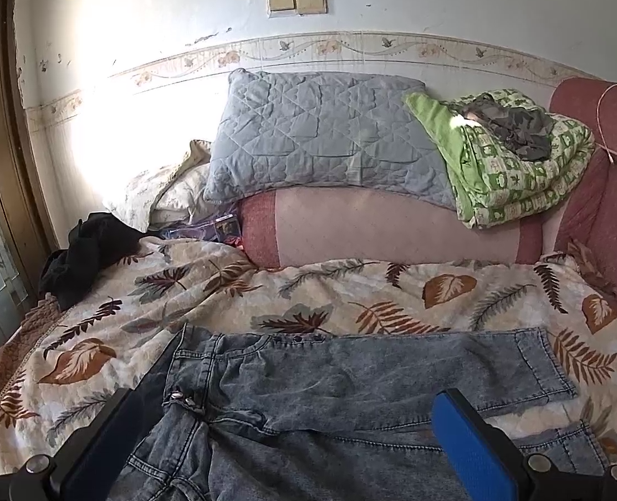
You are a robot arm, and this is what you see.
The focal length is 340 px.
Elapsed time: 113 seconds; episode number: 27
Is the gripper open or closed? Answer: The gripper is open.
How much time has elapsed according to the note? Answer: 113 seconds
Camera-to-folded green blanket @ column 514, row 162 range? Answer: 64.3 centimeters.
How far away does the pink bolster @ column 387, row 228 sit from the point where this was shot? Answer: 78.9 centimeters.
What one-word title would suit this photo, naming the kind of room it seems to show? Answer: Bedroom
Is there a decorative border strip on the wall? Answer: Yes, there is one.
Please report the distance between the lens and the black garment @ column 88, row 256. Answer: 72.9 centimeters.
